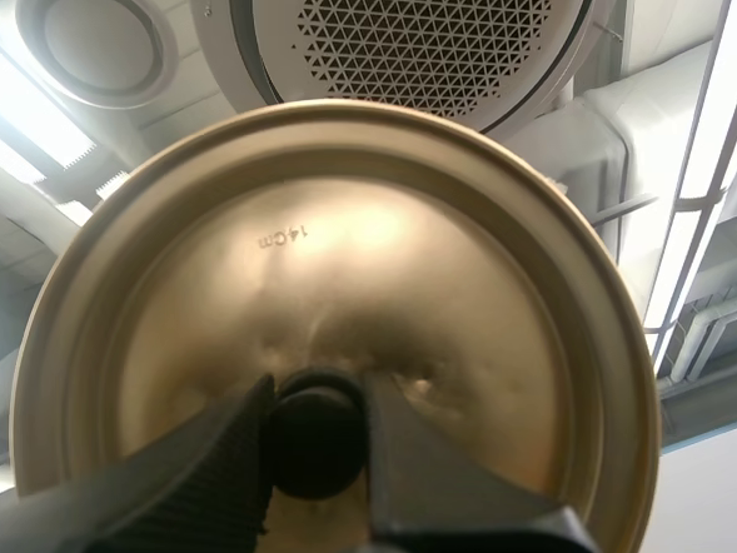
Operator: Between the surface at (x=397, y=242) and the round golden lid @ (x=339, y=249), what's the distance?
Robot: Somewhere around 1.7 centimeters.
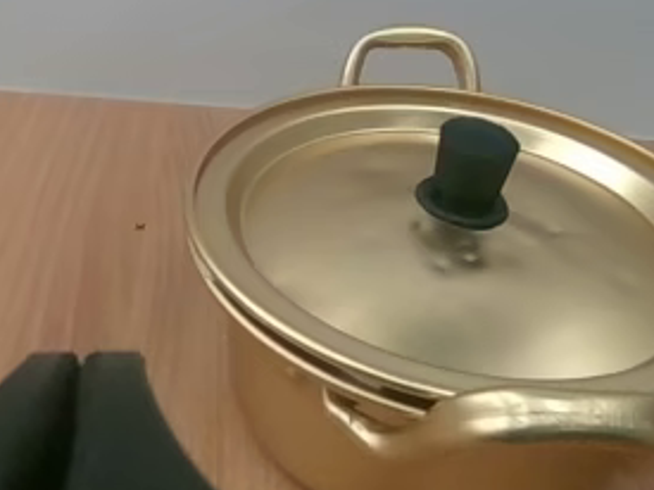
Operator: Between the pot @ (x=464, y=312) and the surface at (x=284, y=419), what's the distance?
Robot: Somewhere around 6.0 centimeters.
